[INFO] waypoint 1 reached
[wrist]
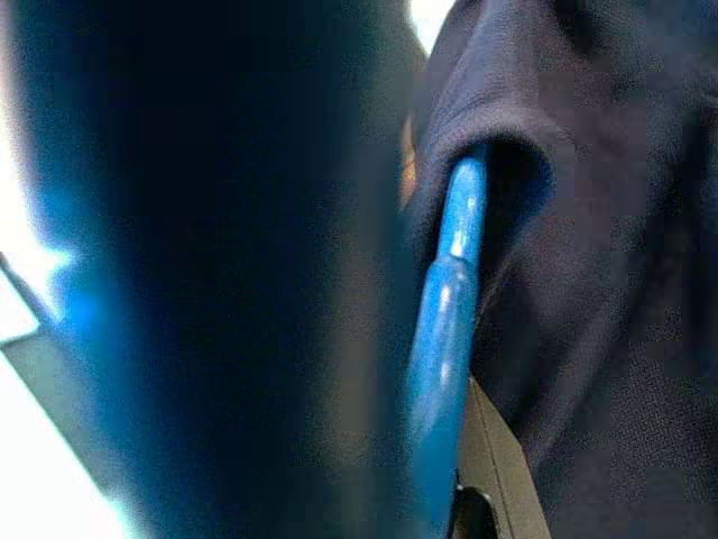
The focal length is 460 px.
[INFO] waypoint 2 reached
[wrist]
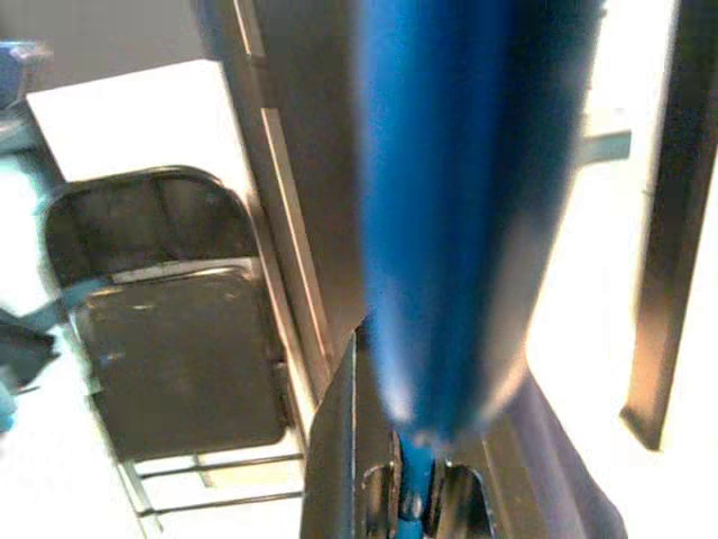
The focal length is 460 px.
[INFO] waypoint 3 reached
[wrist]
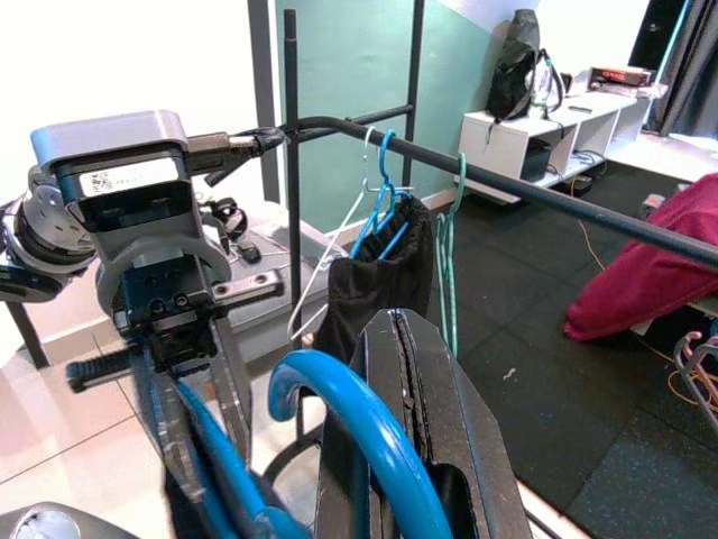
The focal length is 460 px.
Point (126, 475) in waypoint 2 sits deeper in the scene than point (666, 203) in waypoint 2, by 0.15 m.
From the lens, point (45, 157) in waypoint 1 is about 0.18 m away.
